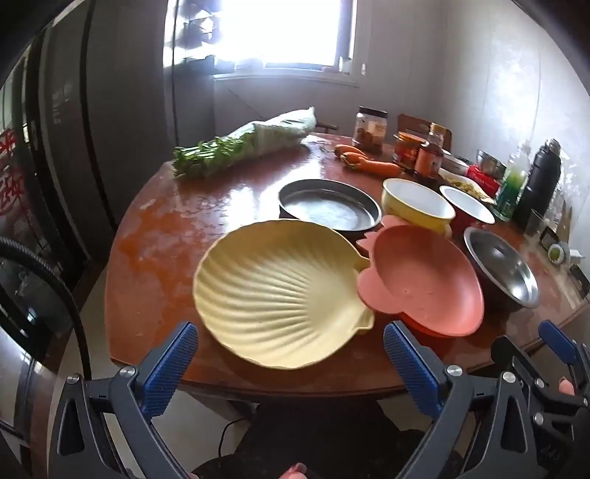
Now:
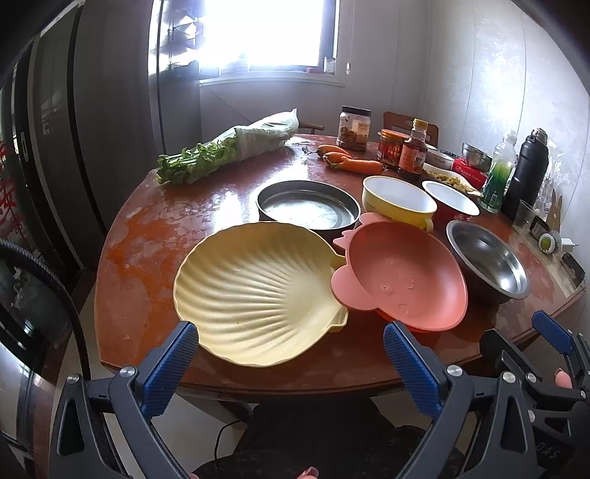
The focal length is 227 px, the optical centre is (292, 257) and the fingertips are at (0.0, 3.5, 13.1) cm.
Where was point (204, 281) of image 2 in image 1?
[225, 278]
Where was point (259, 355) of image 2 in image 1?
[283, 356]
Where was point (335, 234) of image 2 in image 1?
[356, 236]
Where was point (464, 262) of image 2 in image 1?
[481, 269]
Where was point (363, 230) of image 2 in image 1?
[385, 232]
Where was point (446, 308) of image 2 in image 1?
[463, 315]
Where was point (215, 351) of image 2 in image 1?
[239, 351]
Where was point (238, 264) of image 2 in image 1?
[259, 261]
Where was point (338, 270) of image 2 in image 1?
[363, 272]
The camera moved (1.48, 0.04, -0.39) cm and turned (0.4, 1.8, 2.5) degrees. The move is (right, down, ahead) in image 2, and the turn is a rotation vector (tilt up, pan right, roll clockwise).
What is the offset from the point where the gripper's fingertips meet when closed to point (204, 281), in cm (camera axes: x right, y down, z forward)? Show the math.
Same point in image 1: (225, 278)
Lens distortion: too large to triangulate
Estimated depth ≈ 18.5 cm
Right of the camera ≈ -7.6 cm
Down from the camera ≈ 2.1 cm
Offset = (right, down, depth) − fingertips = (-7.6, 2.1, 18.5) − (0.0, 3.5, 13.1) = (-7.6, -1.4, 5.4) cm
Between the fingers? no
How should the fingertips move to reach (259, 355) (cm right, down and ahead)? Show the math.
Same point in image 1: (283, 356)
Lens distortion: too large to triangulate
Estimated depth ≈ 13.9 cm
Right of the camera ≈ -2.2 cm
Down from the camera ≈ 6.5 cm
Offset = (right, down, depth) − fingertips = (-2.2, 6.5, 13.9) − (0.0, 3.5, 13.1) = (-2.2, 3.0, 0.8) cm
Between the fingers? no
